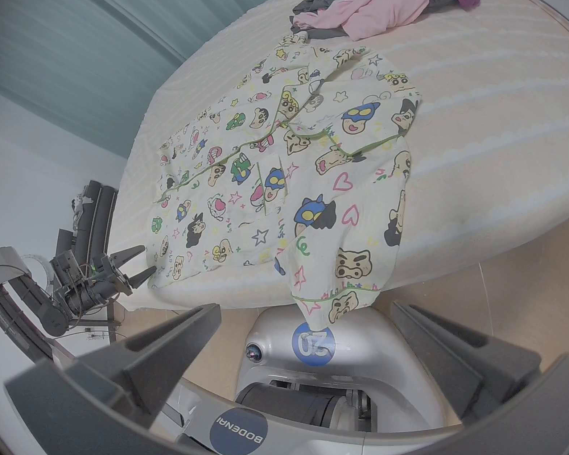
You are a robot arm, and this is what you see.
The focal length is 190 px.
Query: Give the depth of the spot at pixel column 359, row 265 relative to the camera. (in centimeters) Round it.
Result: 19
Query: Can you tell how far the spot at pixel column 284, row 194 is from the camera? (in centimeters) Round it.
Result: 25
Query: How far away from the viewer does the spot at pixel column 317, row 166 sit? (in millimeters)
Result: 217
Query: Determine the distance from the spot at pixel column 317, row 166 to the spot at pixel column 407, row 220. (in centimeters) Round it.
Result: 12
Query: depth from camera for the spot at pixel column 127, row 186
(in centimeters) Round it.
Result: 74
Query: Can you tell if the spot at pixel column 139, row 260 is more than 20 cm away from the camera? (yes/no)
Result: Yes.
